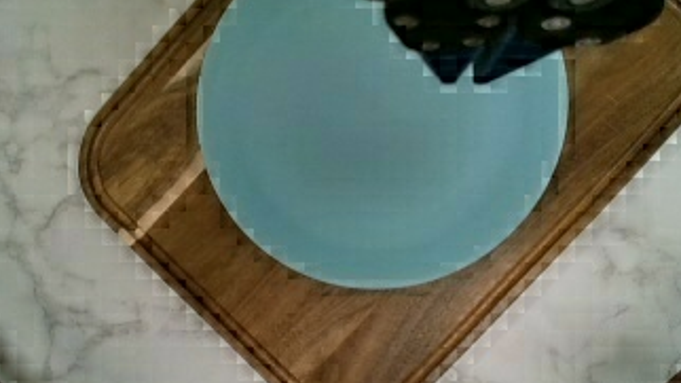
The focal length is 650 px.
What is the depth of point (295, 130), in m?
0.470
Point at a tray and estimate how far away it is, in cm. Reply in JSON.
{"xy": [350, 348], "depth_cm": 46.5}
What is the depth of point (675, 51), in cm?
44.7
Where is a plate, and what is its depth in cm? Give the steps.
Location: (381, 168)
Endpoints: (198, 96), (538, 196)
Size in pixels = sqrt((538 - 198)^2 + (196 - 96)^2) = 354 px
True size ≈ 24.6 cm
Distance = focal length * true size / size in pixels = 650 * 24.6 / 354 = 45.2 cm
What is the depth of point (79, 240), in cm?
50.2
